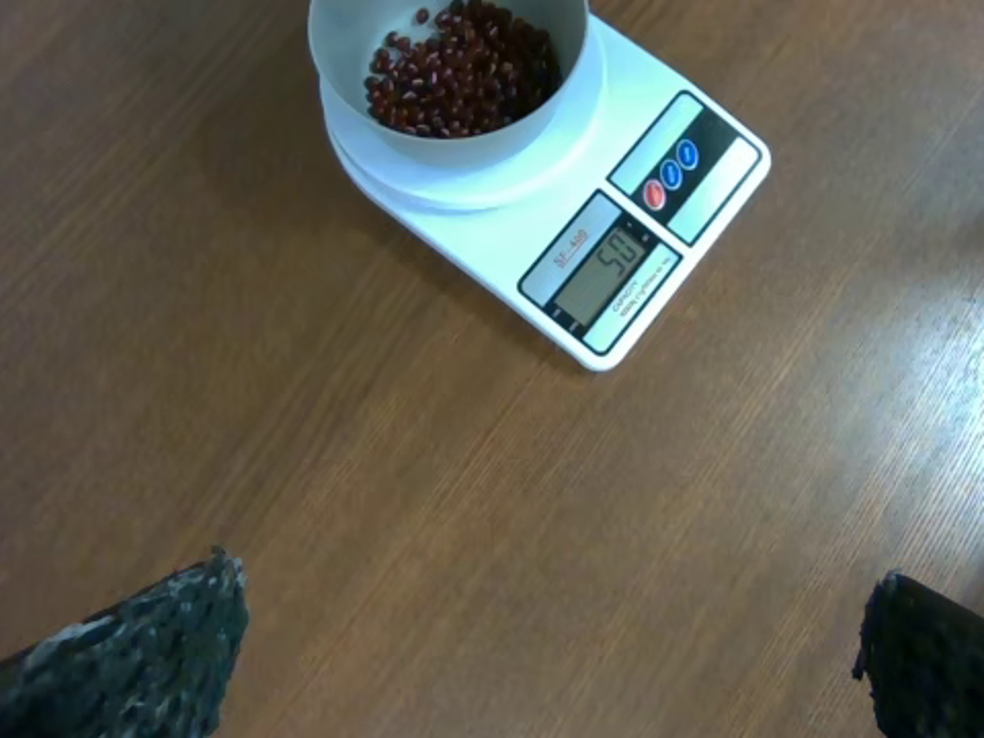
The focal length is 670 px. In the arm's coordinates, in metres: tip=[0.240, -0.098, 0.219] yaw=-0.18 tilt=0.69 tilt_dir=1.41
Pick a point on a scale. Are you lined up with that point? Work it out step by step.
Scale: at (579, 226)
Where the gripper would land if lowered vertically: (568, 550)
Offset right in the picture ≈ 0.004 m
Offset up in the picture ≈ 0.157 m
Picture right, in the arm's axes = (cos(yaw), sin(yaw)) = (cos(-0.18), sin(-0.18)) = (0.984, -0.179)
Picture up, in the arm's axes = (-sin(yaw), cos(yaw)) = (0.179, 0.984)
Move = offset right · picture right + offset up · picture up = 0.004 · (0.984, -0.179) + 0.157 · (0.179, 0.984) = (0.032, 0.154) m
Goal = tip + move = (0.240, -0.098) + (0.032, 0.154) = (0.272, 0.056) m
Distance to move = √(0.032² + 0.154²) = 0.157 m
Lined up (within 0.02 m)? 0.157 ≥ 0.02, so no
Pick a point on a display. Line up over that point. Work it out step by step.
Display: at (607, 269)
Where the gripper would land if lowered vertically: (568, 550)
Offset right in the picture ≈ 0.018 m
Offset up in the picture ≈ 0.136 m
Picture right, in the arm's axes = (cos(yaw), sin(yaw)) = (cos(-0.18), sin(-0.18)) = (0.984, -0.179)
Picture up, in the arm's axes = (-sin(yaw), cos(yaw)) = (0.179, 0.984)
Move = offset right · picture right + offset up · picture up = 0.018 · (0.984, -0.179) + 0.136 · (0.179, 0.984) = (0.042, 0.131) m
Goal = tip + move = (0.240, -0.098) + (0.042, 0.131) = (0.282, 0.033) m
Distance to move = √(0.042² + 0.131²) = 0.138 m
Lined up before moving (within 0.02 m)? 0.138 ≥ 0.02, so no
